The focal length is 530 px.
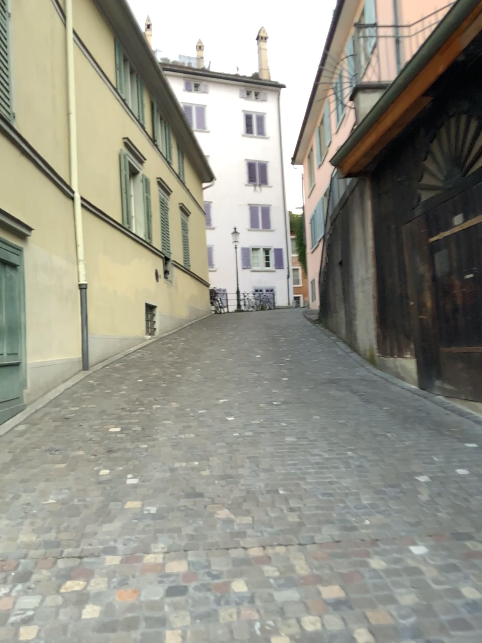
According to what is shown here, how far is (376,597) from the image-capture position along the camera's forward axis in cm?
233

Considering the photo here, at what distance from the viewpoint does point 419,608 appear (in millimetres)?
2258

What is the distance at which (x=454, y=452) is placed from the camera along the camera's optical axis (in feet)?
14.0

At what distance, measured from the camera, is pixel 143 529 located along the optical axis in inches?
118

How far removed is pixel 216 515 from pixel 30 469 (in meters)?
1.63

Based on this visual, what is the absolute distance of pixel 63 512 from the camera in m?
3.24

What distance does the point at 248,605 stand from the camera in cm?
230

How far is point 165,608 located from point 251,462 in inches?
74.2

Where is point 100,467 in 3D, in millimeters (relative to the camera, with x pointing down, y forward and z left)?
(1112, 4016, 1067)

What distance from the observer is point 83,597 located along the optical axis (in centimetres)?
237

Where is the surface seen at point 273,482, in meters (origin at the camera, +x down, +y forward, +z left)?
(1.13, 3.71, -0.22)

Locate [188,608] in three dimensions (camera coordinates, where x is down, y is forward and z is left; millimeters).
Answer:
(1241, 2295, 231)

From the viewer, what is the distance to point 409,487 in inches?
141

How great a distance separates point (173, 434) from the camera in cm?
488
